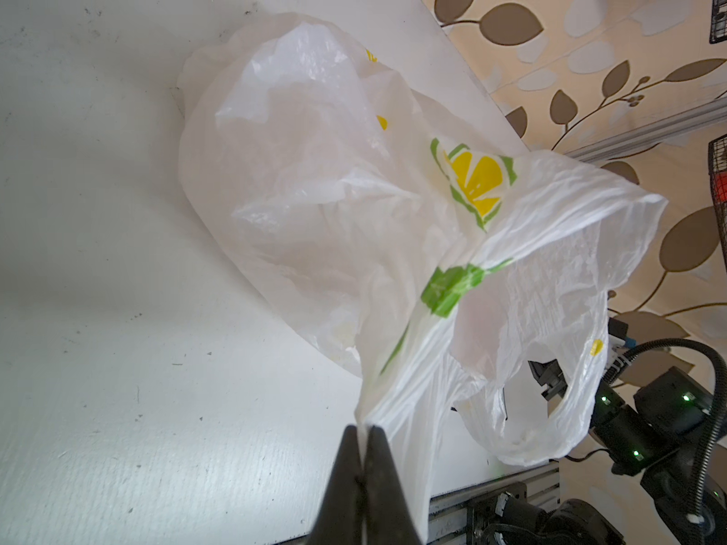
The z-distance from the camera to the spot at x=80, y=72 is 20.1 centimeters.
Relative to the camera, the spot at x=238, y=519 sits at a depth of 23.5 centimeters.
The camera depth at the spot at x=150, y=283 is 21.3 centimeters.
The range from the camera to the spot at x=704, y=49 is 54.8 centimeters.
